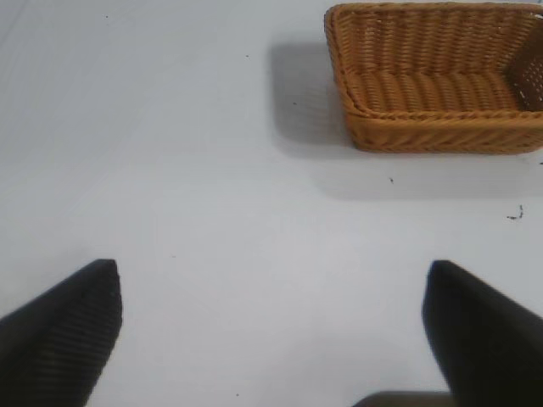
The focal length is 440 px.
Query: What's the depth to pixel x=409, y=100?
A. 99 mm
B. 1055 mm
C. 480 mm
D. 218 mm
Result: C.
Query: Tell me by how much pixel x=358, y=138 is farther from the camera than pixel x=216, y=360.
A. 216 mm
B. 107 mm
Result: B.
Query: what is distance of pixel x=226, y=21 to the camera
A. 1066 mm
B. 548 mm
C. 281 mm
Result: B.
Query: the camera and pixel x=63, y=170 less than 300 mm apart?
A. No
B. Yes
Result: A.
Query: Which one's further back, pixel x=276, y=296 or pixel x=421, y=195?
A. pixel x=276, y=296
B. pixel x=421, y=195
Result: B.
Query: How far is pixel x=409, y=100 away from pixel x=276, y=296?
A. 855 mm
B. 480 mm
C. 1525 mm
D. 269 mm
Result: D.
